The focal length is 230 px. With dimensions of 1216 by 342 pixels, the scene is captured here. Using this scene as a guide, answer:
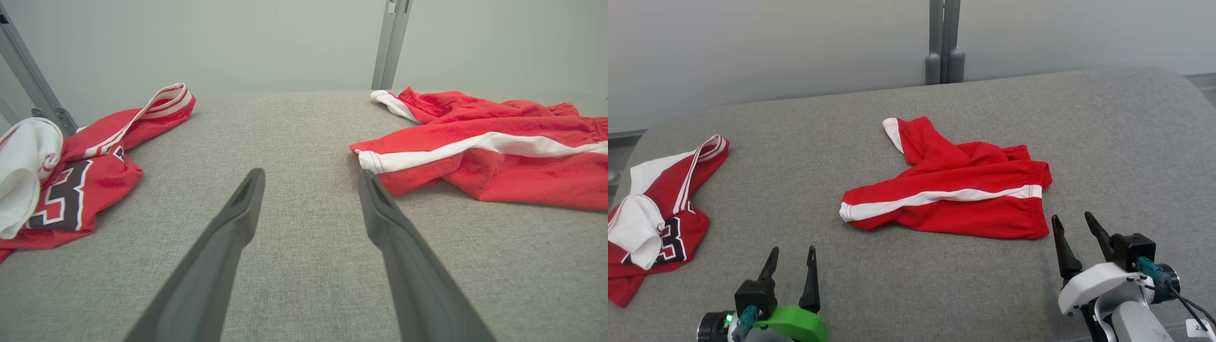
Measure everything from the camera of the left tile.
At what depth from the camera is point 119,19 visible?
56.4 cm

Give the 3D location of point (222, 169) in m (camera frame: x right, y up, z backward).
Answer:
(-0.087, -0.007, -0.245)

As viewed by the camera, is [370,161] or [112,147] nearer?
[370,161]

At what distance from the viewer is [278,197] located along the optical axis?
215 mm

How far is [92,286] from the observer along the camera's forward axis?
15.6 cm

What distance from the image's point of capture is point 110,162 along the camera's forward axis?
0.21 meters

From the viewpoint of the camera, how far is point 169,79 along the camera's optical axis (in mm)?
667

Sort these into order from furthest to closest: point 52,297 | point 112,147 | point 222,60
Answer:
point 222,60 → point 112,147 → point 52,297

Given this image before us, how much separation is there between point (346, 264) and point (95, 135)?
291mm

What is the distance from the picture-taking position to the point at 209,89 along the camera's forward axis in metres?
0.69

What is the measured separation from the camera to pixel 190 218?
0.20 m

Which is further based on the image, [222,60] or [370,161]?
[222,60]

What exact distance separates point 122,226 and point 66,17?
710 millimetres

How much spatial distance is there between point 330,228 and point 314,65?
1.971 feet

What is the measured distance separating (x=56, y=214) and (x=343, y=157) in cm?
26.3

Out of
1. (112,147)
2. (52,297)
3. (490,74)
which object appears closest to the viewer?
(52,297)

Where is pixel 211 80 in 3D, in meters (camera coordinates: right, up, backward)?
(-0.275, 0.245, -0.681)

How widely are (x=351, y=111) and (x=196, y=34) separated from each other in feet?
1.69

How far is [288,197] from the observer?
215mm

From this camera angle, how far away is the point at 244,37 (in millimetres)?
620

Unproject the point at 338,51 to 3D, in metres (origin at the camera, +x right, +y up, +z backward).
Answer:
(0.100, 0.321, -0.666)

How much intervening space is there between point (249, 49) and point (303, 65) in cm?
15.6
